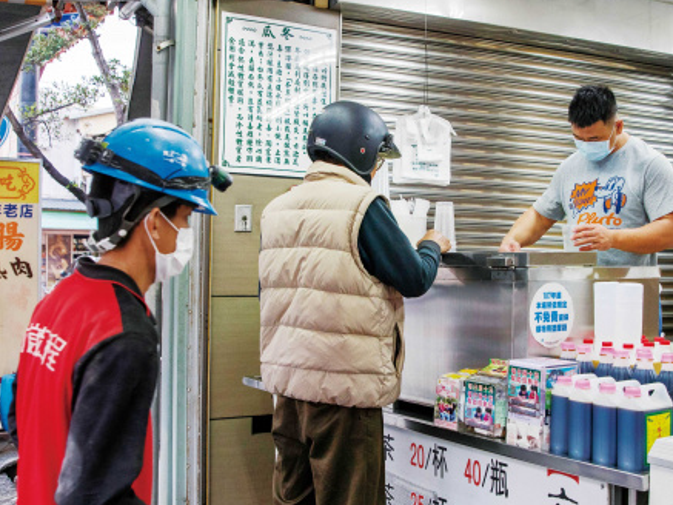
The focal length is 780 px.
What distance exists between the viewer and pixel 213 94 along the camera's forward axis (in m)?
4.06

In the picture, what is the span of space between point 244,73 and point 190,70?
277 mm

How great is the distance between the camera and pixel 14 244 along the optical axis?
736 centimetres

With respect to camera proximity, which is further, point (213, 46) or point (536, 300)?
point (213, 46)

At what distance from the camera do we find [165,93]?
4269 millimetres

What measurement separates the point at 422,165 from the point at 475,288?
75.4 inches

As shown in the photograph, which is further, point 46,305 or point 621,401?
point 621,401

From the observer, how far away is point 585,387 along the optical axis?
224 centimetres

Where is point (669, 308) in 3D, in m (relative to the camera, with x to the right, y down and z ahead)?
(2.75, 0.46, 6.34)

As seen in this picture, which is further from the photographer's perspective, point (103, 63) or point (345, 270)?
point (103, 63)

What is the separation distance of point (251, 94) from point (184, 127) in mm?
405

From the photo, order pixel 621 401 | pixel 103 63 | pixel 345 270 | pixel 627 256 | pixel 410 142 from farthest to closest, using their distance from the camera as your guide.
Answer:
pixel 103 63 → pixel 410 142 → pixel 627 256 → pixel 345 270 → pixel 621 401

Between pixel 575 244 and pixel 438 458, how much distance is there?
1194mm

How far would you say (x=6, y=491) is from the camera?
5.41 m

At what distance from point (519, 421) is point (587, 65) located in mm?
4373

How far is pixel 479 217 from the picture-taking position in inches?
223

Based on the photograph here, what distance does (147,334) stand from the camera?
143 centimetres

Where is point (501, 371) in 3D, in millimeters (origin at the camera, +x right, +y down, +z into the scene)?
(562, 407, 2636)

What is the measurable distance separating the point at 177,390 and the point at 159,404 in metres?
0.21

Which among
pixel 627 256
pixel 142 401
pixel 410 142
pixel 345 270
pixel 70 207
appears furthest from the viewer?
pixel 70 207

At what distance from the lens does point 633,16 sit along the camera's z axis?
6.06 metres

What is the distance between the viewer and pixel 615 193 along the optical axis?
362 centimetres

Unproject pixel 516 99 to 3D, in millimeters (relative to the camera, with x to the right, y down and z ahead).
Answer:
(1344, -1140, 5795)
